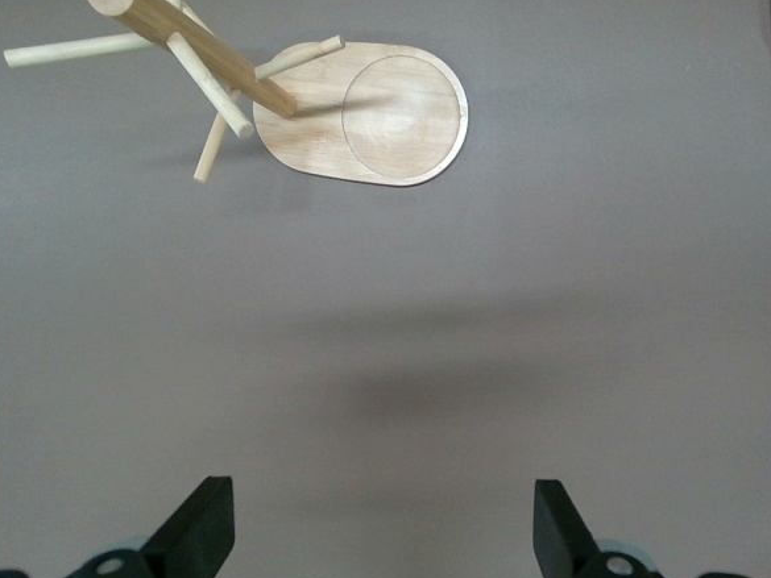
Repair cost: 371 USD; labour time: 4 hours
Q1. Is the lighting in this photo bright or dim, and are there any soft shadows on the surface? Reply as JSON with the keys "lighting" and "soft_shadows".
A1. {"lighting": "dim", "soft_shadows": true}

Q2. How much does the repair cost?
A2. The repair costs 371 USD.

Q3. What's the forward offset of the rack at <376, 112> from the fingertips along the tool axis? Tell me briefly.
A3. 37.2 centimeters along the approach axis.

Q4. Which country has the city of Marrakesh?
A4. Marrakesh is in Morocco.

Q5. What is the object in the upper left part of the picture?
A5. It is a wooden stand with a post, several pegs and a rounded base, like a mug tree.

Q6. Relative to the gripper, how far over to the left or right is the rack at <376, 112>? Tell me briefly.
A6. From here, 3.3 centimeters left.

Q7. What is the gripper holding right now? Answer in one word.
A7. Nothing

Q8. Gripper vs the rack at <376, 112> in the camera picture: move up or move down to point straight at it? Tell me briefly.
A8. Shift up, then it points at the rack at <376, 112>.

